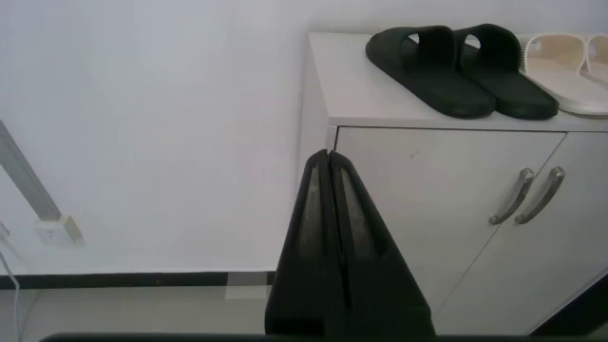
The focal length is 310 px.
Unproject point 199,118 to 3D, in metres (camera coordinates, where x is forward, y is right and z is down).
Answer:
(0.576, -0.193, -0.106)

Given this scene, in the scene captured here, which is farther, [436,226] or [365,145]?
[436,226]

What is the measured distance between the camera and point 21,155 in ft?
1.954

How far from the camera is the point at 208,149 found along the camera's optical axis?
0.619 m

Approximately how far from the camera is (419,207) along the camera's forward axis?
14.27 inches

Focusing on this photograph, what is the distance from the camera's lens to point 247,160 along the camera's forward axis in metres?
0.640

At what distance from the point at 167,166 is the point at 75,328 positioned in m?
0.523

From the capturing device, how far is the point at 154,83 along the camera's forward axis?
0.531 metres

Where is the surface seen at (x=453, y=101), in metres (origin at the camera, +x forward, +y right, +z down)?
(0.288, 0.142, -0.070)

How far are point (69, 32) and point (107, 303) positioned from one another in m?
0.711

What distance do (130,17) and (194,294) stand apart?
0.720 m

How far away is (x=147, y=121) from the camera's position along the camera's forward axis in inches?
22.55

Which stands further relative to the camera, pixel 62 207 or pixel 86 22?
pixel 62 207

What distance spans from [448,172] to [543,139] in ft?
0.330

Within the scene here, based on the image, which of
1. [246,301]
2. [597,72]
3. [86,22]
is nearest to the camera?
[597,72]

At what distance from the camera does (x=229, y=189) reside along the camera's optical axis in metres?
0.687

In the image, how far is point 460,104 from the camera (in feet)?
0.939

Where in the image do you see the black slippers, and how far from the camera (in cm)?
(464, 69), 34.9 cm
